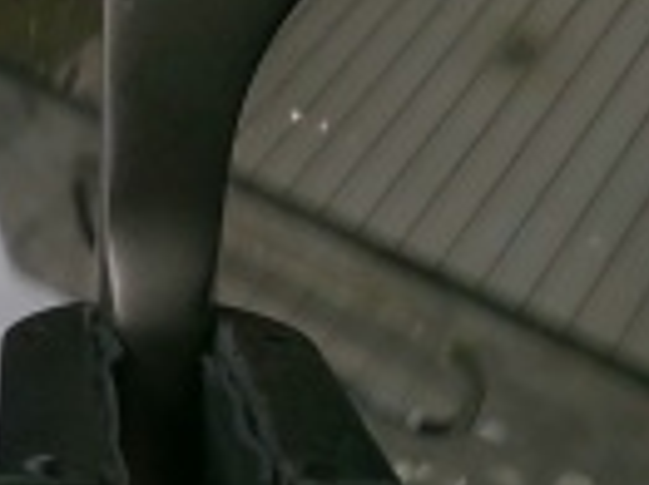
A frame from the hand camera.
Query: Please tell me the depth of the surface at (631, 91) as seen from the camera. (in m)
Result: 0.302
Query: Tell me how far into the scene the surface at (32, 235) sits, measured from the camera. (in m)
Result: 0.234
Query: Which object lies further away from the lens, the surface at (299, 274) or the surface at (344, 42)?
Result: surface at (344, 42)
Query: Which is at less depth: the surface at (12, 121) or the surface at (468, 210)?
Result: surface at (12, 121)
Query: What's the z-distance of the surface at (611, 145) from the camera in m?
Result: 0.290
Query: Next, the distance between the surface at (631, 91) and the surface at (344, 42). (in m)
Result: 0.072
